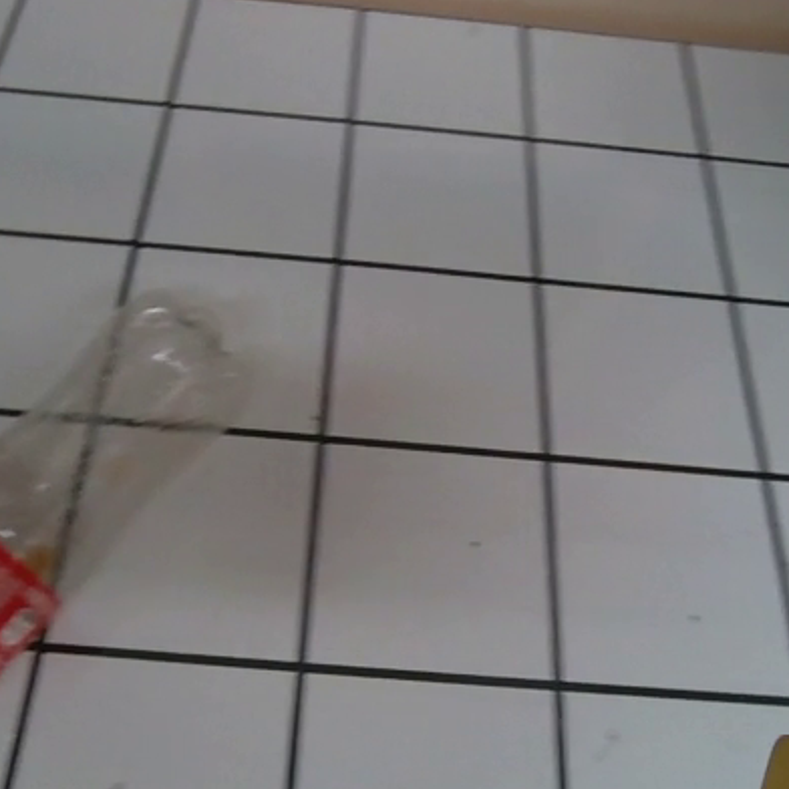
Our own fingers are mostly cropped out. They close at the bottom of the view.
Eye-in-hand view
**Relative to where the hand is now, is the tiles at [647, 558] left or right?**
right

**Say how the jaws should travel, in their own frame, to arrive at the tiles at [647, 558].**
right by 4.6 in, then down by 4.1 in, then forward by 8.5 in

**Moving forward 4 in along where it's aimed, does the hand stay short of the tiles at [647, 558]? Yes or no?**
yes

